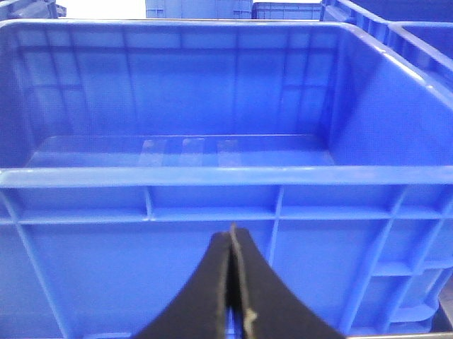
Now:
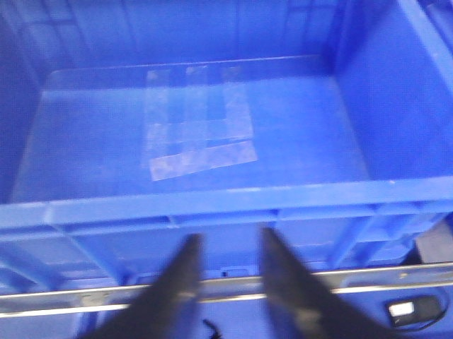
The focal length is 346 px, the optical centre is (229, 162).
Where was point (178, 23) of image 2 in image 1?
[179, 95]
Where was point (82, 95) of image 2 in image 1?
[74, 157]
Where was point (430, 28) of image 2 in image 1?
[418, 71]
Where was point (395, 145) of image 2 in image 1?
hidden
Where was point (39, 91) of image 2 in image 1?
[33, 151]
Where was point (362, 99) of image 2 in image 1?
[360, 160]
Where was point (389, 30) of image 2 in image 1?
[379, 85]
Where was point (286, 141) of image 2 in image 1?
hidden
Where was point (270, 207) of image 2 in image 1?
[265, 183]
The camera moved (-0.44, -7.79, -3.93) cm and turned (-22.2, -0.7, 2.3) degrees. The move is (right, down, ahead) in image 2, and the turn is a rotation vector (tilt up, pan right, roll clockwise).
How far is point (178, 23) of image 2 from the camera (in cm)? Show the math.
In image 1: (179, 95)
Lens distortion: small
Corrected for the turn = (179, 95) rotated by (22.2, 0.7, -2.3) degrees = (169, -61)
Parallax in y = -61 − 23 = -84 px
Pixels from centre = -61 − 162 = -223 px
Depth = (focal length × move down − pixels from centre × move ahead) / parallax = (346 × (-7.79) − (-223) × (-3.93)) / (-84) = (-2695.34 − 876.39) / (-84) = -3571.73 / (-84) = 42.5 cm
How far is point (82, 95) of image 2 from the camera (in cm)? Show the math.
In image 1: (74, 157)
Lens distortion: small
Corrected for the turn = (74, 157) rotated by (22.2, 0.7, -2.3) degrees = (64, 22)
Parallax in y = 22 − 95 = -73 px
Pixels from centre = 22 − 162 = -140 px
Depth = (focal length × move down − pixels from centre × move ahead) / parallax = (346 × (-7.79) − (-140) × (-3.93)) / (-73) = (-2695.34 − 550.2) / (-73) = -3245.54 / (-73) = 44.5 cm
